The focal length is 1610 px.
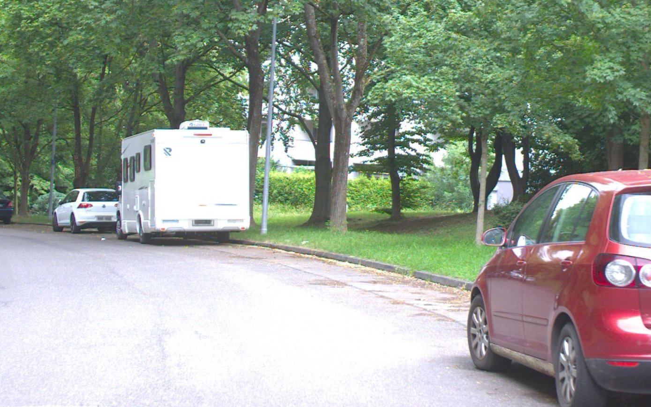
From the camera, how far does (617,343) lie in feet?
31.4

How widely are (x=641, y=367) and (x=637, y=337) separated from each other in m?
0.18

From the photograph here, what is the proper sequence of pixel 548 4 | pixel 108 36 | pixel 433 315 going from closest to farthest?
pixel 433 315 → pixel 548 4 → pixel 108 36

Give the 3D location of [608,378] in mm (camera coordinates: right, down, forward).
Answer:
(1698, 1041, 9649)

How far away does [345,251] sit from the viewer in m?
31.6

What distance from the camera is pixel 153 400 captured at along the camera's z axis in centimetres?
1053

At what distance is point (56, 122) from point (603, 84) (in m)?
52.6

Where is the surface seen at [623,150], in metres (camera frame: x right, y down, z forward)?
(8.12, -1.43, 43.69)

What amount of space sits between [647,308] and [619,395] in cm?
57

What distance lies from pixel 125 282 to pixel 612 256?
1446cm

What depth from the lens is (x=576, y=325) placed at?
1044 cm

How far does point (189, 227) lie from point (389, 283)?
15.6m

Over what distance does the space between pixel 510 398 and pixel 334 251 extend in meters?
21.3

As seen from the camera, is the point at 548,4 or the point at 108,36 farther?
the point at 108,36

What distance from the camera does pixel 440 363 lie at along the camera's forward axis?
1321 centimetres

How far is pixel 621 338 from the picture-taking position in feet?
31.5

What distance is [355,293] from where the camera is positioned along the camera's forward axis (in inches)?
839

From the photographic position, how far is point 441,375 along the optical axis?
483 inches

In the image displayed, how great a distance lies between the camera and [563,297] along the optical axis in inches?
408

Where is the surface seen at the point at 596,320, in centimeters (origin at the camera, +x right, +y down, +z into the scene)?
(166, 71, 986)

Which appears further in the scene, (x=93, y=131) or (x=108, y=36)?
(x=93, y=131)

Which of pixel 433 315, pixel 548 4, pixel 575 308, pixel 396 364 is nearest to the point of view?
pixel 575 308

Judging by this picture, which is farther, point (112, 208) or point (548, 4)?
point (112, 208)
